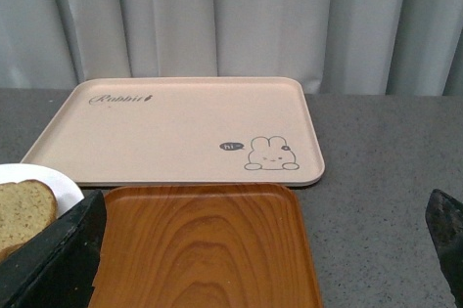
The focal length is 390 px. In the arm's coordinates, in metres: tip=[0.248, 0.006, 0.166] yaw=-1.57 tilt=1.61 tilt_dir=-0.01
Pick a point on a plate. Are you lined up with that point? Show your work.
Plate: at (1, 174)
Where the gripper would land if lowered vertically: below the picture
Error right in the picture ≈ -0.269 m
Error up in the picture ≈ 0.276 m
Picture right, in the arm's axes = (cos(yaw), sin(yaw)) = (cos(-1.57), sin(-1.57)) = (0.001, -1.000)
Picture up, in the arm's axes = (-sin(yaw), cos(yaw)) = (1.000, 0.001)
Move = error right × picture right + error up × picture up = -0.269 × (0.001, -1.000) + 0.276 × (1.000, 0.001) = (0.276, 0.269) m
Target = tip + move = (0.248, 0.006) + (0.276, 0.269) = (0.524, 0.275) m
Distance to move = √(0.276² + 0.269²) = 0.385 m
Lined up (within 0.02 m)? 0.385 ≥ 0.02, so no
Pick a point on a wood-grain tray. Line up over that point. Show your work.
Wood-grain tray: at (196, 263)
Where the gripper would land if lowered vertically: below the picture
Error right in the picture ≈ -0.044 m
Error up in the picture ≈ 0.180 m
Picture right, in the arm's axes = (cos(yaw), sin(yaw)) = (cos(-1.57), sin(-1.57)) = (0.001, -1.000)
Picture up, in the arm's axes = (-sin(yaw), cos(yaw)) = (1.000, 0.001)
Move = error right × picture right + error up × picture up = -0.044 × (0.001, -1.000) + 0.180 × (1.000, 0.001) = (0.180, 0.044) m
Target = tip + move = (0.248, 0.006) + (0.180, 0.044) = (0.428, 0.050) m
Distance to move = √(0.180² + 0.044²) = 0.185 m
Lined up already (within 0.02 m)? 0.185 ≥ 0.02, so no
